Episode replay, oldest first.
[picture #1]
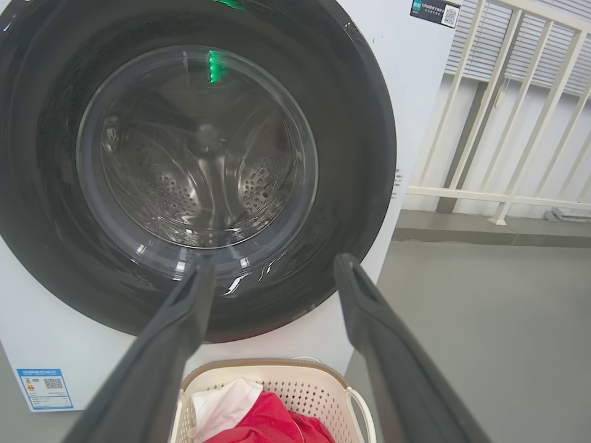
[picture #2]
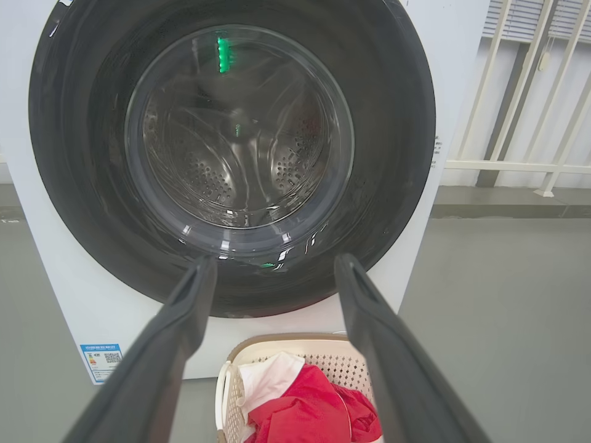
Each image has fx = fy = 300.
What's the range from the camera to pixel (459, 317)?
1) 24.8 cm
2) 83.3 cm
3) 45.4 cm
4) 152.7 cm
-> 2) 83.3 cm
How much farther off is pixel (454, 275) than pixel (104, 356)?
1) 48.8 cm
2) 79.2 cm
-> 1) 48.8 cm
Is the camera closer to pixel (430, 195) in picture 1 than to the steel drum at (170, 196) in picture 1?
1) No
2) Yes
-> 1) No
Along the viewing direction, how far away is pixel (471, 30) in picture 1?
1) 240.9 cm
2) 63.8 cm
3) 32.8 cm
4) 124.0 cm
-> 4) 124.0 cm
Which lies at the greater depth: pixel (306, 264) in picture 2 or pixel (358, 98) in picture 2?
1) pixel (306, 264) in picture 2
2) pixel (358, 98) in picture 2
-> 1) pixel (306, 264) in picture 2
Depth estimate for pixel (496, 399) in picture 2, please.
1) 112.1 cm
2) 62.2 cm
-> 2) 62.2 cm
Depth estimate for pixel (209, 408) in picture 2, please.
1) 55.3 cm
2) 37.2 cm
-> 1) 55.3 cm
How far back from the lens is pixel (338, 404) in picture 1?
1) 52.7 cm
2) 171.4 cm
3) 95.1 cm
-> 1) 52.7 cm
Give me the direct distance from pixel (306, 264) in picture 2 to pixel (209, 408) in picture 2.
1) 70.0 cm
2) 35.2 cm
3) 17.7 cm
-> 2) 35.2 cm
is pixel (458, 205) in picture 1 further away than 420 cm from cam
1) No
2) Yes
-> 1) No
